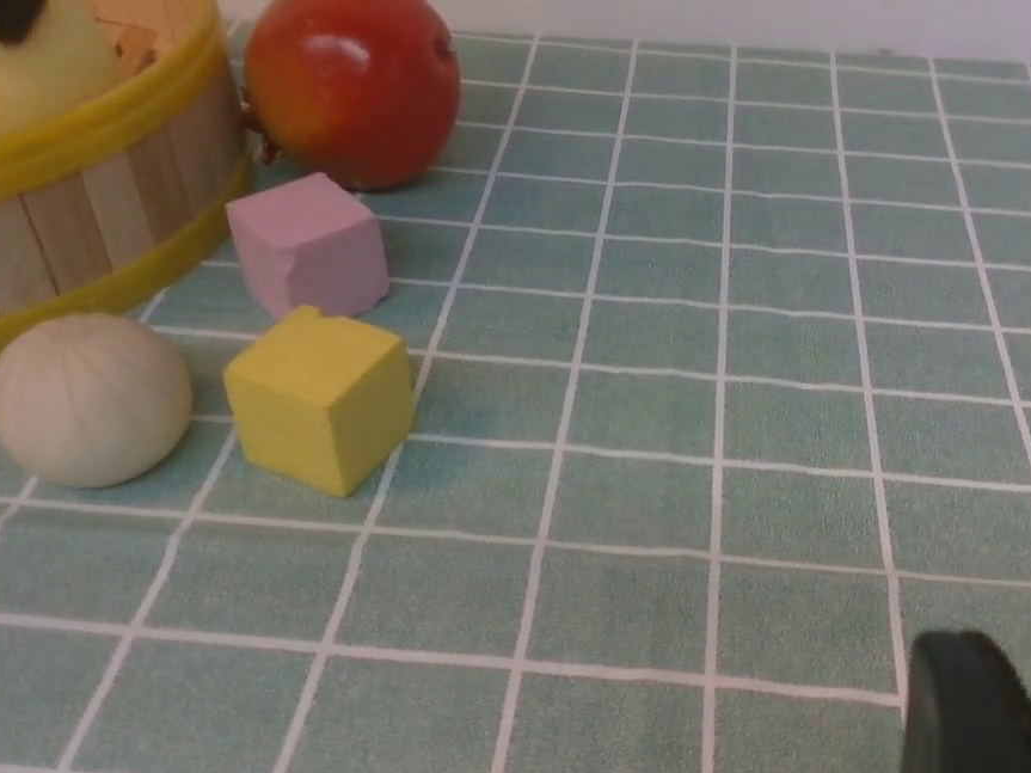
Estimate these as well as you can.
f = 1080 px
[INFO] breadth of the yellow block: 53 millimetres
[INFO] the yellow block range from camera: 290 millimetres
